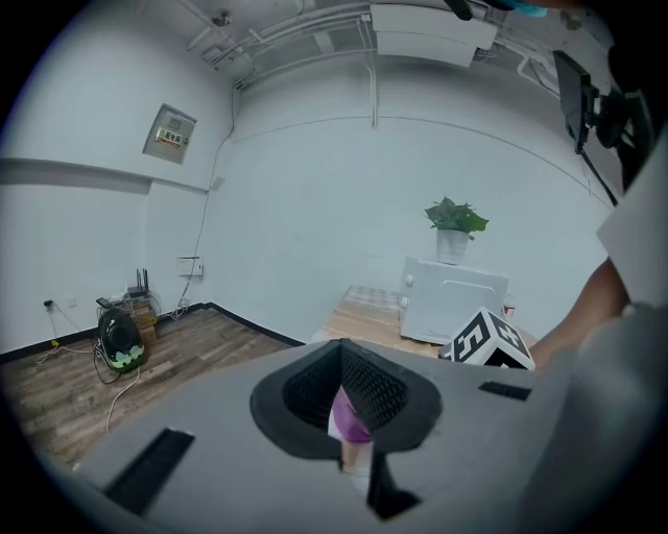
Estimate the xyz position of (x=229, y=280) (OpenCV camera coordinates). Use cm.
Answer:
(-120.1, 17.5, 156.3)

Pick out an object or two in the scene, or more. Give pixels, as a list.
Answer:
- purple cloth (352, 425)

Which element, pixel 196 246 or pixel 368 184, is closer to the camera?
pixel 368 184

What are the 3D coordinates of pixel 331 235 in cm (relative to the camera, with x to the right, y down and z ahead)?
(-3.9, -22.7, 120.2)

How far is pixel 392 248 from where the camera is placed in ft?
3.576

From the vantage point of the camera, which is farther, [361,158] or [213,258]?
[213,258]

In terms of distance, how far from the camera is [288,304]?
4.488ft

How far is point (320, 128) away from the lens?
113.9 cm

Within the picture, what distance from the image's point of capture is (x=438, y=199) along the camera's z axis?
97.3cm

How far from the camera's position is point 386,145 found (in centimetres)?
102.2

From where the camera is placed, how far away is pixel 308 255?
1.270 meters

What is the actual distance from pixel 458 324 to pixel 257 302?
1.609 metres

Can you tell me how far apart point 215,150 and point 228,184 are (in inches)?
19.79

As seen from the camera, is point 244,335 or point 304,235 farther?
point 244,335

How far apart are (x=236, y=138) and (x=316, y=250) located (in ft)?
5.818

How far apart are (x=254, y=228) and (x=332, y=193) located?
826mm

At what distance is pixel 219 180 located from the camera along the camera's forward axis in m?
1.472

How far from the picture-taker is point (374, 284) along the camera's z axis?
1145 millimetres
